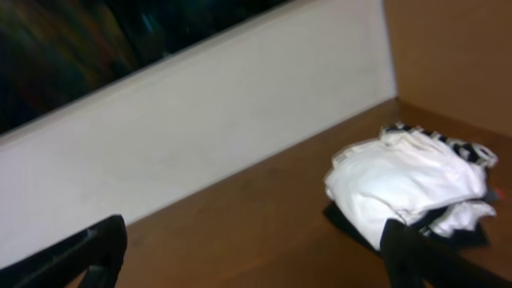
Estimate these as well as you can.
Question: what's the side-to-side gap from the fingers to the cloth at <398, 176>
(A) left by 21.3 cm (B) right by 21.3 cm
Answer: (B) right by 21.3 cm

Question: if the hand moves 12 cm straight ahead, does it still fall short of the cloth at <398, 176>
(A) No (B) Yes
Answer: (B) Yes

